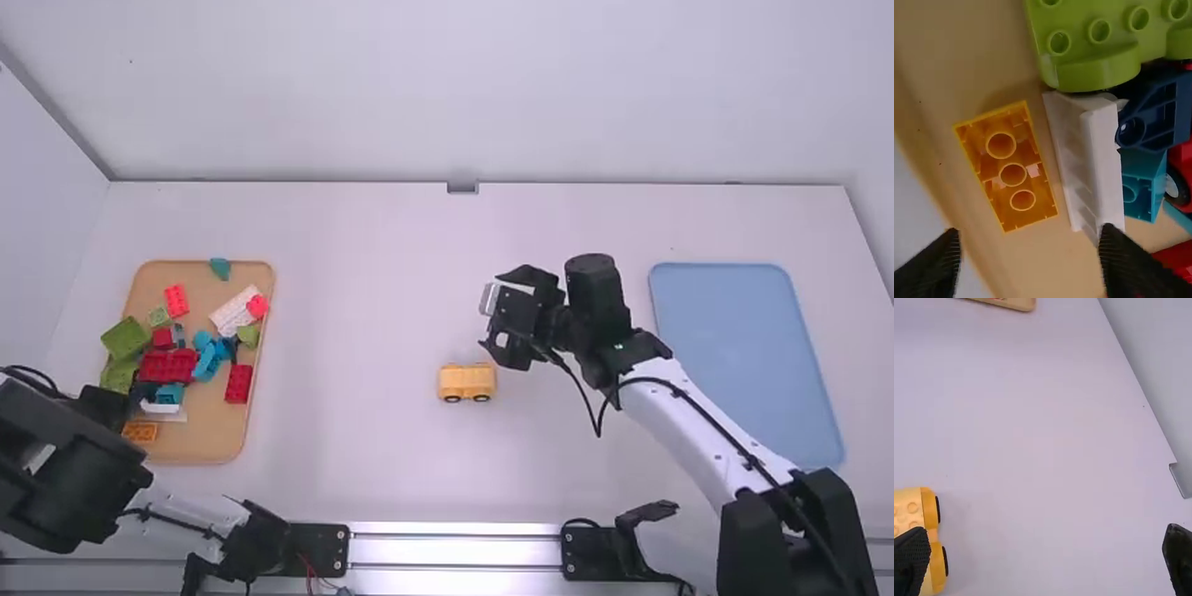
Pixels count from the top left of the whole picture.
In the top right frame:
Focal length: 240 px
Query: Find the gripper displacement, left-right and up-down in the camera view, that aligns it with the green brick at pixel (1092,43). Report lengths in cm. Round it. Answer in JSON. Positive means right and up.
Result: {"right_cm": 2, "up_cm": 7}
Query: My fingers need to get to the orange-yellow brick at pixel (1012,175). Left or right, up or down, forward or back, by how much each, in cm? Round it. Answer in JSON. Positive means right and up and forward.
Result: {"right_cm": -1, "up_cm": 1, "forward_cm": 3}
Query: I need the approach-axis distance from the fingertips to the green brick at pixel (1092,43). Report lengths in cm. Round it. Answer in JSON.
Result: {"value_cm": 3}
